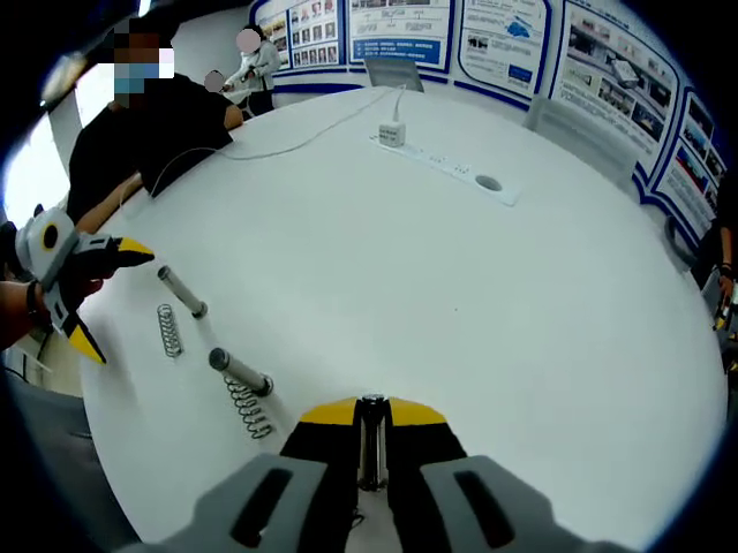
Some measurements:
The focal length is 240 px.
Operator: How far off is pixel (501, 93) from whoever took this picture? (Unit: meters) Roughly is fine.
Robot: 1.23
Operator: Report the depth value at pixel (539, 272). (Unit: meters) Roughly is fine.
Robot: 0.20
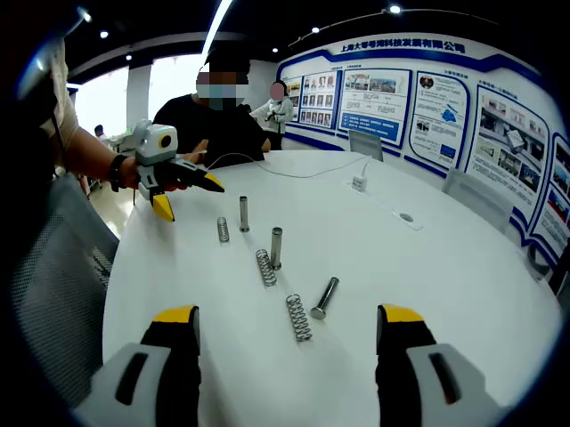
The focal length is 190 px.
Operator: How far off is pixel (255, 92) from whoever took this picture? (Unit: meters) Roughly is fine.
Robot: 3.73
Operator: Report the depth value at pixel (135, 257). (Unit: meters) Roughly is fine.
Robot: 0.21
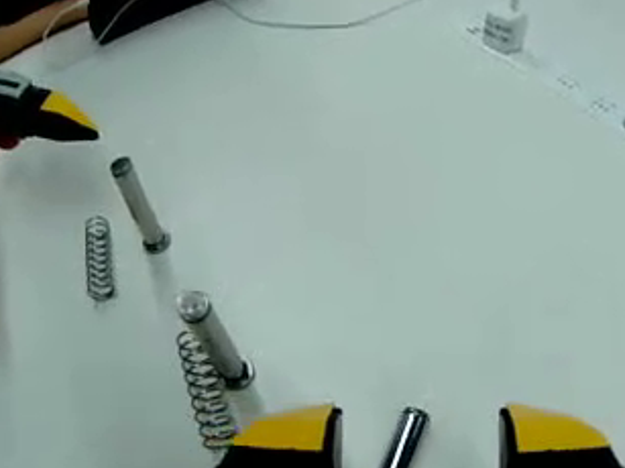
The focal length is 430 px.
Operator: How far off is pixel (302, 100) from whoever took this picture? (Unit: meters) Roughly is fine.
Robot: 0.32
Operator: Report the depth value at pixel (379, 346). (Unit: meters) Roughly is fine.
Robot: 0.18
